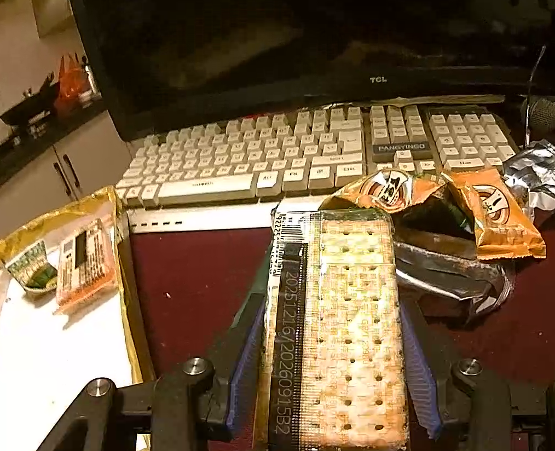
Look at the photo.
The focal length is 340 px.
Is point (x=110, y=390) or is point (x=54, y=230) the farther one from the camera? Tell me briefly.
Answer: I'd go with point (x=54, y=230).
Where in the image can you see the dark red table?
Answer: (x=193, y=296)
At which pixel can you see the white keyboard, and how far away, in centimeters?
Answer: (x=313, y=154), 31 centimeters
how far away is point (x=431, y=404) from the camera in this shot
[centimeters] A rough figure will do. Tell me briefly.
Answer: Estimated at 7 centimeters.
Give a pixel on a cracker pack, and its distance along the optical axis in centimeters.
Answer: (x=341, y=334), 10 centimeters
